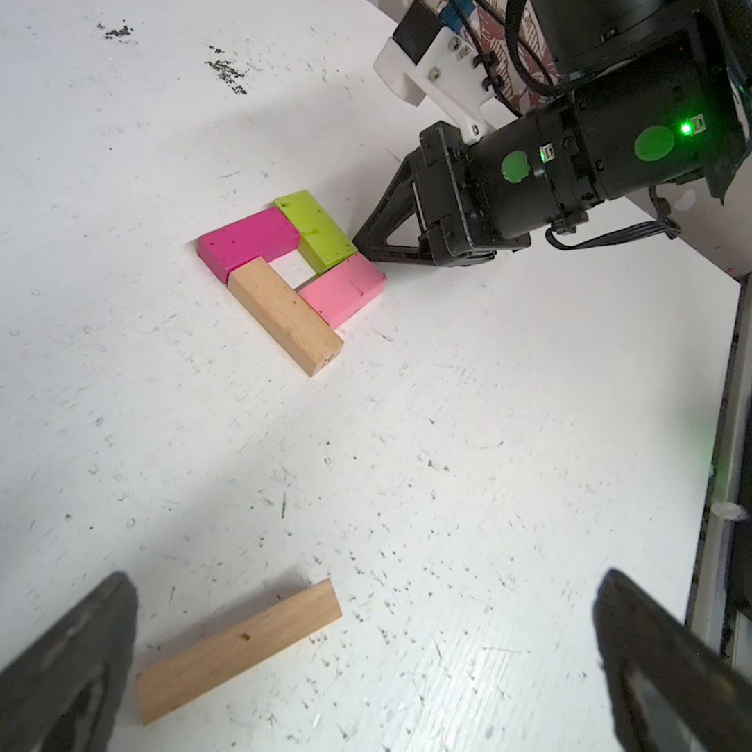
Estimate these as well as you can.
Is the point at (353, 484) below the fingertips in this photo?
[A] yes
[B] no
[B]
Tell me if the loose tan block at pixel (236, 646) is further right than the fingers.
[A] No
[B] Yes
[A]
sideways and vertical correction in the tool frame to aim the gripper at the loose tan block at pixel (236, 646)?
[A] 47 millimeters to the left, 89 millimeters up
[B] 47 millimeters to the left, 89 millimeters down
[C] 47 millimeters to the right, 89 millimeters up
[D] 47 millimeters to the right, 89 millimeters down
[B]
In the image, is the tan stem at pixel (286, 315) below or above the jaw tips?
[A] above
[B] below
[A]
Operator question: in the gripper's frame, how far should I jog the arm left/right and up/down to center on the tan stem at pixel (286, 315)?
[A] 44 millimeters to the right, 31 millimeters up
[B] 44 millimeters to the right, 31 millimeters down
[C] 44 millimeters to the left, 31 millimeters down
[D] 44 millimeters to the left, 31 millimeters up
[C]
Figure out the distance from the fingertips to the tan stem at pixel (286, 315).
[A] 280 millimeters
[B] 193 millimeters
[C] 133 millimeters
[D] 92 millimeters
[B]
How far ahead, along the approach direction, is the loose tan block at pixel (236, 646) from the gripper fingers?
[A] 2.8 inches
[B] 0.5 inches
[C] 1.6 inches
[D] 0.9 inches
[C]
